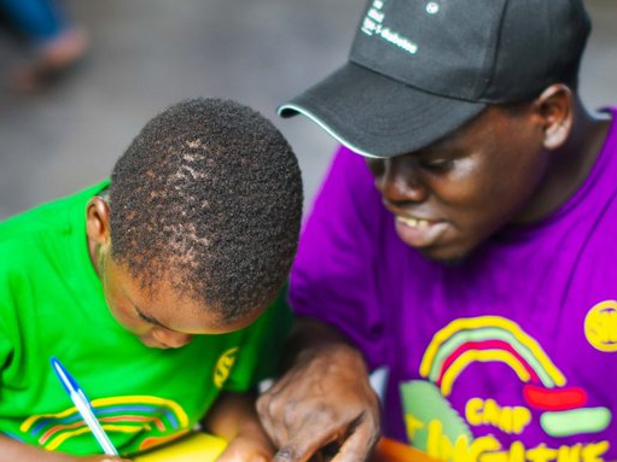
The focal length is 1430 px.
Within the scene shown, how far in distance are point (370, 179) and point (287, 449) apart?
1.48ft

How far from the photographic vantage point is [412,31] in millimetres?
1620

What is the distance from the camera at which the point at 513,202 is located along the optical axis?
1.68 metres

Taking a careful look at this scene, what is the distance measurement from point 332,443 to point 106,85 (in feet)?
14.8

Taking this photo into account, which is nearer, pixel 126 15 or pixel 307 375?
pixel 307 375

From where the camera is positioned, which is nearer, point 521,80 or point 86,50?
point 521,80

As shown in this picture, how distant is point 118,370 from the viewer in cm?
163

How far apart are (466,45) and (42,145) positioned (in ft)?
12.6

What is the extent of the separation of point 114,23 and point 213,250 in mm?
5637

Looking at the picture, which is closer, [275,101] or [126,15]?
[275,101]

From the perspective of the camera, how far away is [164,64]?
6.25 metres

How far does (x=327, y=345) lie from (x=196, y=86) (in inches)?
166

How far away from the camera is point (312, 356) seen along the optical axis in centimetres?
176

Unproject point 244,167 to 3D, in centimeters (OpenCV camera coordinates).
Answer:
(-6, -6, 142)

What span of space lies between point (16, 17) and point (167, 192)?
16.0ft

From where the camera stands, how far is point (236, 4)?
7.38 meters

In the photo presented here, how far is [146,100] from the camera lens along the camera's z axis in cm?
576

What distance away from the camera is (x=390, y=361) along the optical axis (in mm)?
1939

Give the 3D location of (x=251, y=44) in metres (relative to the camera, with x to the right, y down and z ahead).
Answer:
(-0.26, -0.86, 6.64)

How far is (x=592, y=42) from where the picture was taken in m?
6.73

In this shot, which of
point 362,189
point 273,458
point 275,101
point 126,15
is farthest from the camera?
point 126,15

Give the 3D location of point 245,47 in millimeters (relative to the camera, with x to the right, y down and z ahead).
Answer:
(-288, -837, 6571)

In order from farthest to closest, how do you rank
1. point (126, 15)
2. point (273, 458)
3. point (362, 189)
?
point (126, 15)
point (362, 189)
point (273, 458)
